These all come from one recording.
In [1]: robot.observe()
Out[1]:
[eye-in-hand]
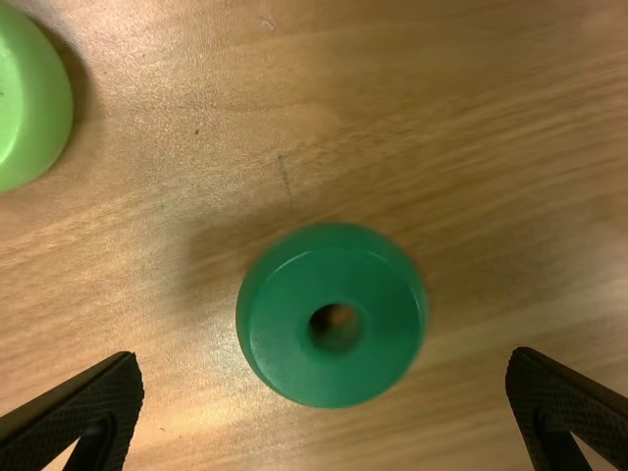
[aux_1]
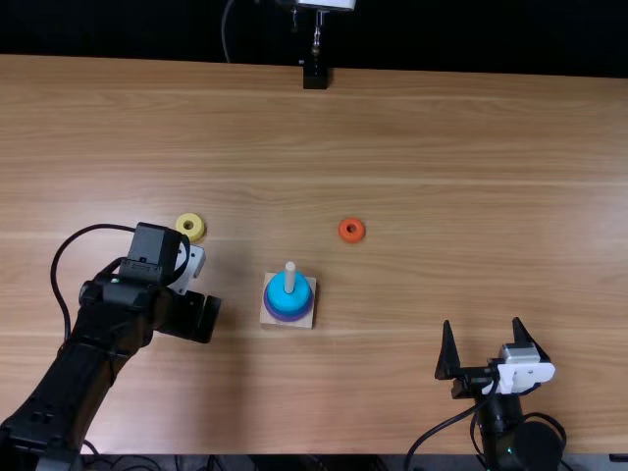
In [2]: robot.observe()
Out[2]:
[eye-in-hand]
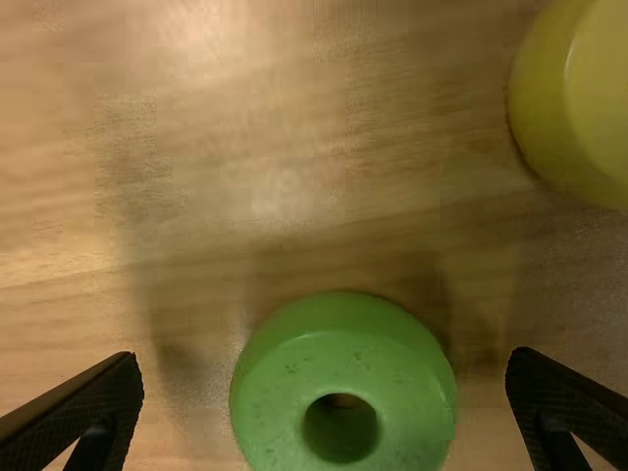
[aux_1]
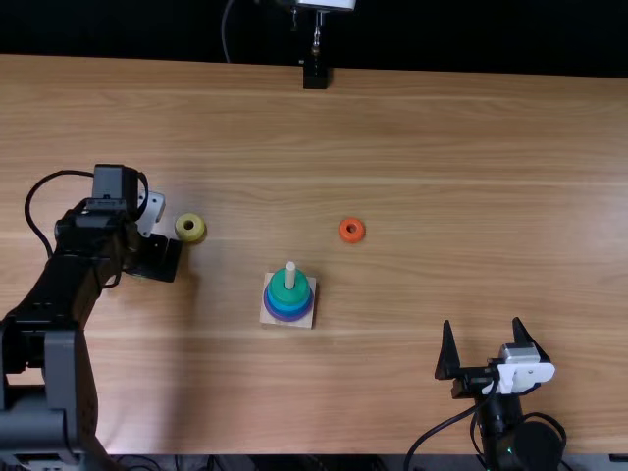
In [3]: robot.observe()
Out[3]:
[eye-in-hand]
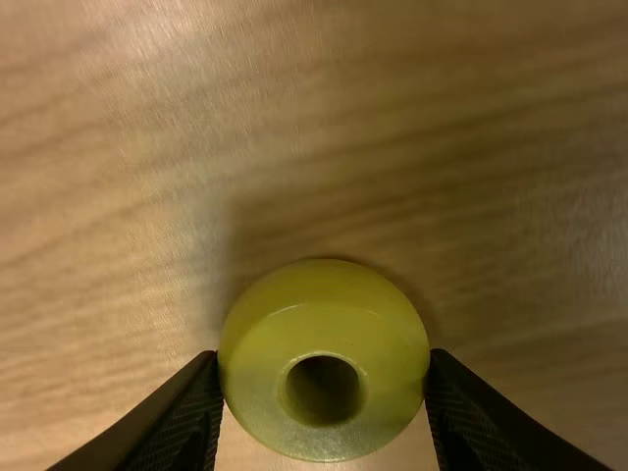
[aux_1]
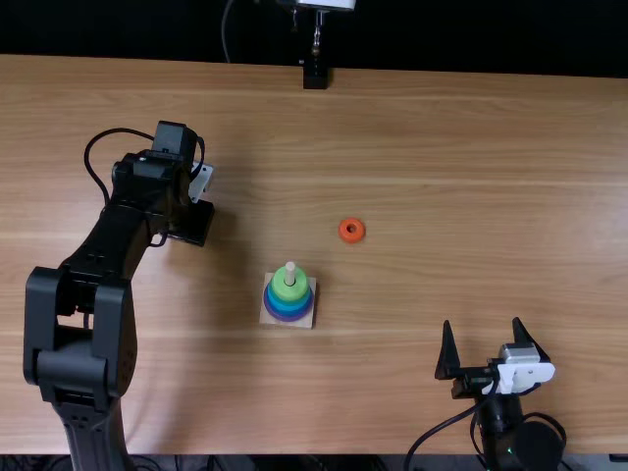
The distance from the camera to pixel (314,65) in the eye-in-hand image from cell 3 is eight centimetres.
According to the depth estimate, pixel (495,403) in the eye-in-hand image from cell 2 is ten centimetres from the camera.
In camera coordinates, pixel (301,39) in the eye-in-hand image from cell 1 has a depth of eleven centimetres.
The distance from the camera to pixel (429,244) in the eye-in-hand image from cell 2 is nine centimetres.
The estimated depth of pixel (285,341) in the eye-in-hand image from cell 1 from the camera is eleven centimetres.
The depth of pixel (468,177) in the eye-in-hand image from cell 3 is nine centimetres.
